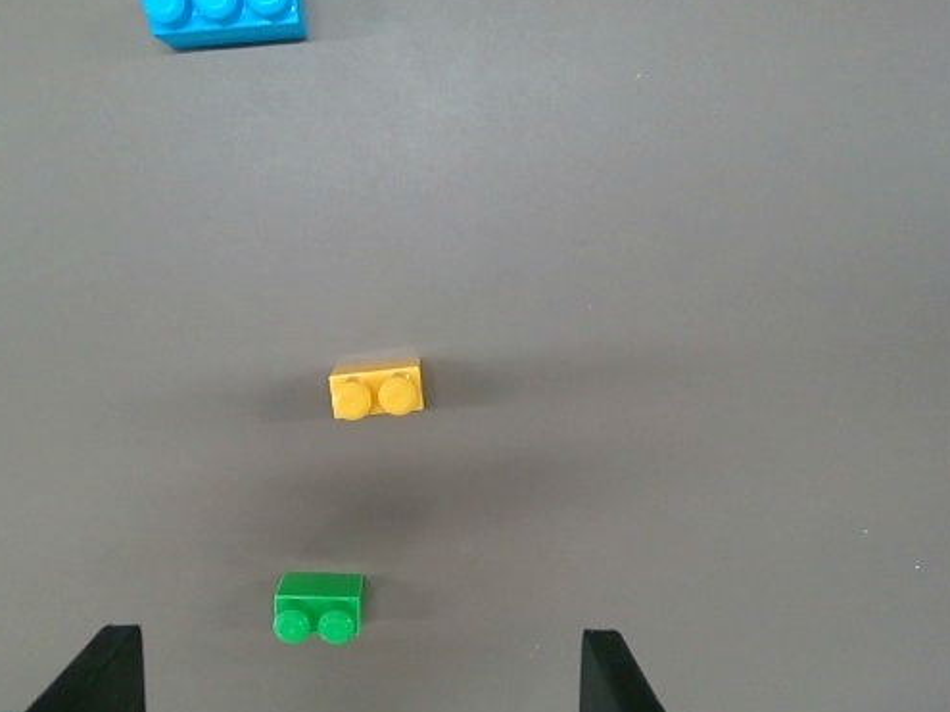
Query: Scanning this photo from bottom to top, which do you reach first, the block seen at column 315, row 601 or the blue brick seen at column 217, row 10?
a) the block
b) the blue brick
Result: a) the block
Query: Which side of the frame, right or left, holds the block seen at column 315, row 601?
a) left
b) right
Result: a) left
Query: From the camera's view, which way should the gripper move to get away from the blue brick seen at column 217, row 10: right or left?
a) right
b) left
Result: a) right
